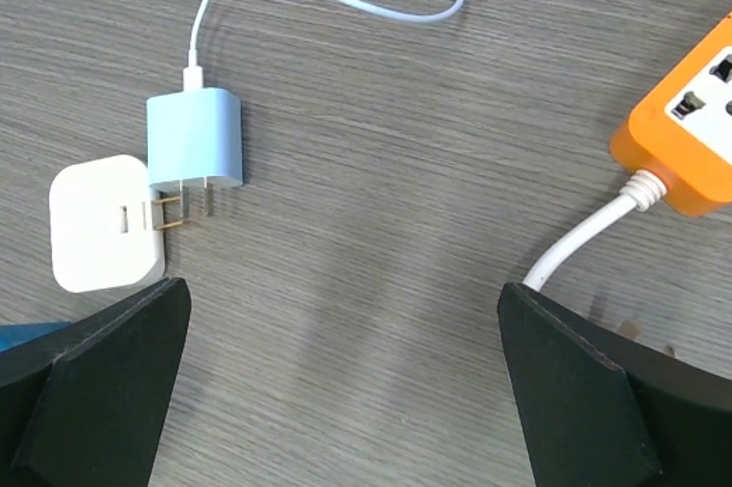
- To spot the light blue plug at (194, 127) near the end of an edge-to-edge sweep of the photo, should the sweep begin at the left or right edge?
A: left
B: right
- B: right
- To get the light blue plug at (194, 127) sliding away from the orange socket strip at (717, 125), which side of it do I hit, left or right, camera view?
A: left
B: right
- B: right
